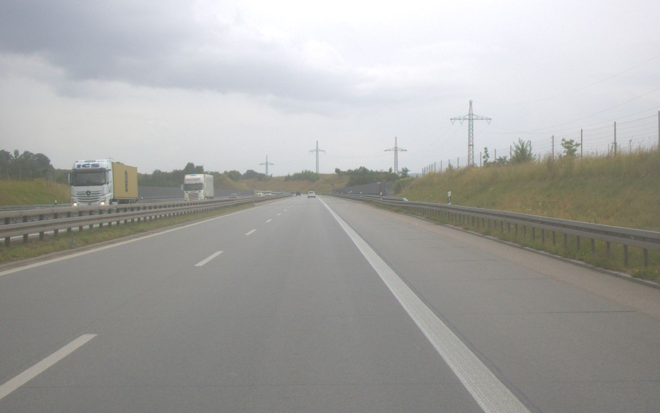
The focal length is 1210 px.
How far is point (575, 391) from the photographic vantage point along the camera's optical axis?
917cm

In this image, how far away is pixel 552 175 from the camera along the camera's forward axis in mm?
48288

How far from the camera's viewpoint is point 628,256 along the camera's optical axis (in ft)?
80.4

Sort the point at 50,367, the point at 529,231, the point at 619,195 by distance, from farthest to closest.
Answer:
the point at 529,231 > the point at 619,195 > the point at 50,367

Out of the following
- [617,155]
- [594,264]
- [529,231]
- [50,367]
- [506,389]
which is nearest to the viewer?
[506,389]

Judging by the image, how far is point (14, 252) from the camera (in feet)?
96.3

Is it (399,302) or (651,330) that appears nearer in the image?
(651,330)

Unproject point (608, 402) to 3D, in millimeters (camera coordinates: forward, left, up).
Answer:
(8754, -2011, -1409)

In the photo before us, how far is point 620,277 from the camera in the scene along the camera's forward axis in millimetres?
21684

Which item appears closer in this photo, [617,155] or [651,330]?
[651,330]

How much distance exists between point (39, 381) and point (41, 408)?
4.26 feet

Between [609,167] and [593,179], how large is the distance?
729 mm

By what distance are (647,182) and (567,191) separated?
8.16 m

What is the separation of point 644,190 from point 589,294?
15576 mm

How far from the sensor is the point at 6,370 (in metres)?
10.4

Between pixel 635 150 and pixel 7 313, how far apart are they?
2581 cm

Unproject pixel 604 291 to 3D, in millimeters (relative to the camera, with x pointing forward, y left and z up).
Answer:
(18148, -4120, -1259)

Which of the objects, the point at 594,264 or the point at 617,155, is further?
the point at 617,155

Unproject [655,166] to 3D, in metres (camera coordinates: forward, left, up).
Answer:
(33.38, -8.99, 1.10)

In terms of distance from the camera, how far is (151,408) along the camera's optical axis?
8540 millimetres

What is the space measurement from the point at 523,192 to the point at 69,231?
19604mm

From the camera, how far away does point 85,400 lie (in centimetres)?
888

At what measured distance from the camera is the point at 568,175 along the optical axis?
45.2 metres
